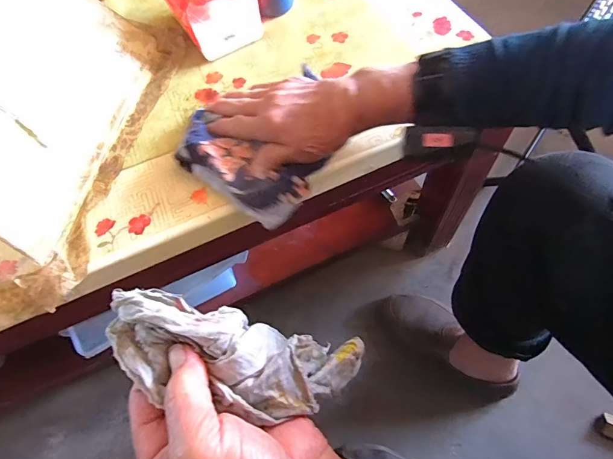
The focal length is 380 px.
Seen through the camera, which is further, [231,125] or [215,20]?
[215,20]

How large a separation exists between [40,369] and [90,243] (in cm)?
47.4

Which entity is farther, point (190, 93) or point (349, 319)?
point (349, 319)

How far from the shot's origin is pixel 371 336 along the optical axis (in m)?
0.807

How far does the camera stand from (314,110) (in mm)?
380

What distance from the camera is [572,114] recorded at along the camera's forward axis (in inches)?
13.01

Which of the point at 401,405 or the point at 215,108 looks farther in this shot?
the point at 401,405

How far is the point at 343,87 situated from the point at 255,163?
12.1 centimetres

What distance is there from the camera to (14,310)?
1.265 feet

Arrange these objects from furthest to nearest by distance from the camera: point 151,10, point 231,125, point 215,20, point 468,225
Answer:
1. point 468,225
2. point 151,10
3. point 215,20
4. point 231,125

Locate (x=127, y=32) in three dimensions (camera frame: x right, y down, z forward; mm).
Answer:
(-233, -257, 494)

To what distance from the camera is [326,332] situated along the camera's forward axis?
0.796 m

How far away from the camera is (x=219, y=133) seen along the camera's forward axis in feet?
1.426

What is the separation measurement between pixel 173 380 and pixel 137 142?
0.328 m

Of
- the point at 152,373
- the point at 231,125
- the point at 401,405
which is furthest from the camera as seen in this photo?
the point at 401,405

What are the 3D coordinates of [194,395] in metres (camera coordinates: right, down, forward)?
(-0.063, 0.093, 0.220)

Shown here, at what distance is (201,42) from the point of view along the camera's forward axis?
0.494 meters

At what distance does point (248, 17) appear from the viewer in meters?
0.498

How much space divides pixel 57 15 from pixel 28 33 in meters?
0.042

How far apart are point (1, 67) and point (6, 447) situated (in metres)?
0.735

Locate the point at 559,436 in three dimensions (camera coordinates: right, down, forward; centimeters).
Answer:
(47.5, 38.8, 71.7)

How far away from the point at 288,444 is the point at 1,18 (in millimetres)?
485

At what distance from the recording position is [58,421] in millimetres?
803
